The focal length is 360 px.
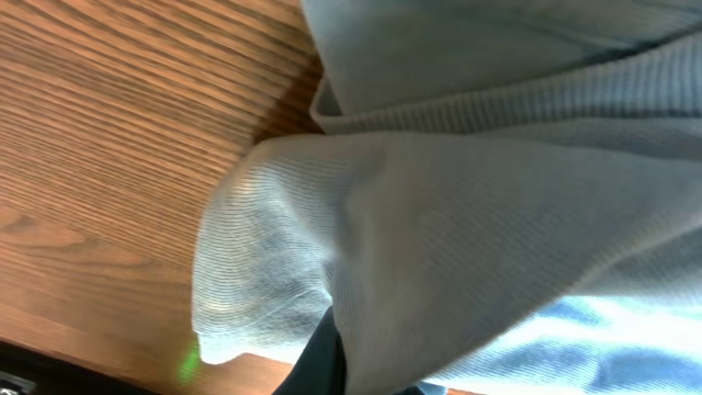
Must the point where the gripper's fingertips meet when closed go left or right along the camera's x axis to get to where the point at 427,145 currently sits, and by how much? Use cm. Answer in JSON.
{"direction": "right", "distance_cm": 1.7}

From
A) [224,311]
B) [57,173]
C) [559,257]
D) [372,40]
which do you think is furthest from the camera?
[57,173]

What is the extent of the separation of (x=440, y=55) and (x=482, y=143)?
0.074 ft

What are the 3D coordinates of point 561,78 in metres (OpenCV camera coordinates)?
(0.044, -0.025, 0.075)

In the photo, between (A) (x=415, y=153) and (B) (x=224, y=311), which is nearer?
(A) (x=415, y=153)

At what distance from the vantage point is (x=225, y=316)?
0.351 feet

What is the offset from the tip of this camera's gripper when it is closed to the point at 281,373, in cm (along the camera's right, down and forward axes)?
(-4.2, 7.3, 12.1)

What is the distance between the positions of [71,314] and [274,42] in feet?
0.794

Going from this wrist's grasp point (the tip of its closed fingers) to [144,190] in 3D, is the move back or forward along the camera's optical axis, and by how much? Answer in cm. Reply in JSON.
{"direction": "forward", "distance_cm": 3.8}

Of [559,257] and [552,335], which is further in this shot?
[552,335]

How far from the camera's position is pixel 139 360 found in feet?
0.838

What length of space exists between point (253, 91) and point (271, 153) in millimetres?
20

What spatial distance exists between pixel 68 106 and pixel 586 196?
14.5cm

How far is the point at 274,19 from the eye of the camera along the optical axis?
0.083 metres

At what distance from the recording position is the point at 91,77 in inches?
4.12

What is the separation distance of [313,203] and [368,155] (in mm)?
18

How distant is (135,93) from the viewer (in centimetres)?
10.5

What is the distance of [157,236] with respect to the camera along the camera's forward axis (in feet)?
0.492

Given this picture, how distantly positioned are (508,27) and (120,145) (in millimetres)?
122

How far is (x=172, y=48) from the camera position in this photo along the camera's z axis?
0.094 m

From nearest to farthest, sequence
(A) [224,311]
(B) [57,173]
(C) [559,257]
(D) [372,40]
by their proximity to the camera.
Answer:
(C) [559,257]
(D) [372,40]
(A) [224,311]
(B) [57,173]

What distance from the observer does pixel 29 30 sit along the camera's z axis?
99 millimetres

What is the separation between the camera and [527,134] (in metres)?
0.081

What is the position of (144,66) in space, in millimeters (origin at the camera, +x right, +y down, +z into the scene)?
(-58, -37, 99)

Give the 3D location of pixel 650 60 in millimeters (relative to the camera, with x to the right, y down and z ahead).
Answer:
(59, -27, 70)

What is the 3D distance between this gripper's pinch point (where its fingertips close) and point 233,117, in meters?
0.067
